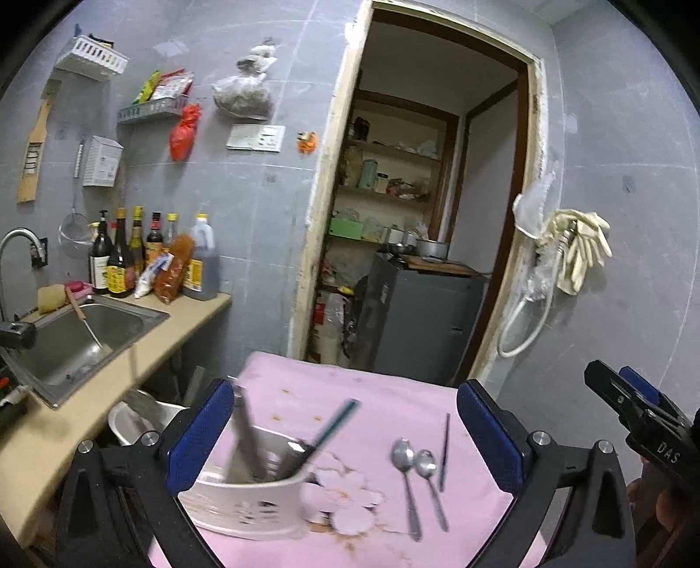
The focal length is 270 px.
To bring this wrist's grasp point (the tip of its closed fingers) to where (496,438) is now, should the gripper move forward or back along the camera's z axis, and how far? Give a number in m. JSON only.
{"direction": "back", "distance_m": 0.059}

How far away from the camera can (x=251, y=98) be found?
53.7 centimetres

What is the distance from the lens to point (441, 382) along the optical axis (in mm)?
1350

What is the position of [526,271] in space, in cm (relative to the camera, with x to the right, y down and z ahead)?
(63.3, -11.3, 78.2)

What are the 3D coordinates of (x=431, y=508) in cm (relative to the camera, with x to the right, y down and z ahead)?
(11.0, 26.1, 25.8)

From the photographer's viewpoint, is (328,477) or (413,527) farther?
(328,477)

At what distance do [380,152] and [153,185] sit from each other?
1659mm

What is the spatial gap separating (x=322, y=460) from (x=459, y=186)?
1901mm

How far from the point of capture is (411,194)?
1.906m

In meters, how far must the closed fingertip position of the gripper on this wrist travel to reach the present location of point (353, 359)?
1.683

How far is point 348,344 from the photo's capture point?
6.124 ft

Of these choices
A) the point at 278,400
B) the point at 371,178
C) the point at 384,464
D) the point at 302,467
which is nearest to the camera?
the point at 302,467

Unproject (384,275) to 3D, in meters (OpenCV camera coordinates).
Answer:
(0.194, -0.147, 1.341)

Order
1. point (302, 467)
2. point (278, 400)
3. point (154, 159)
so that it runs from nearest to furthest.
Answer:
point (302, 467), point (278, 400), point (154, 159)

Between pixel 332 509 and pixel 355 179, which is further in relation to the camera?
pixel 355 179

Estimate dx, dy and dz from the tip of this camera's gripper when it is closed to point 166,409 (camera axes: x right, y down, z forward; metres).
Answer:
(-0.168, 0.064, 0.066)

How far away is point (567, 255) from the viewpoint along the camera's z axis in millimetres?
588

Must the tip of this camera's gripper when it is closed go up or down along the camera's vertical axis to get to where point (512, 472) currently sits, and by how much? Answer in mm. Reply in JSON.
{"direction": "down", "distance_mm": 17}

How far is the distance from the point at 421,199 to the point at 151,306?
191.6 centimetres

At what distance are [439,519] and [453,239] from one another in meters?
1.772

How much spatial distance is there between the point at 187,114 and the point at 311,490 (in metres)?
0.962

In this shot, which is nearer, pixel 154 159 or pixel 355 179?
pixel 154 159

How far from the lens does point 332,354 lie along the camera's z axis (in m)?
1.831

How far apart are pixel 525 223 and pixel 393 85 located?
5.429 feet

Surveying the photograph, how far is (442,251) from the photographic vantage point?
1422 millimetres

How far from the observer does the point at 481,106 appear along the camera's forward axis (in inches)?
49.49

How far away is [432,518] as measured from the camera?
0.241m
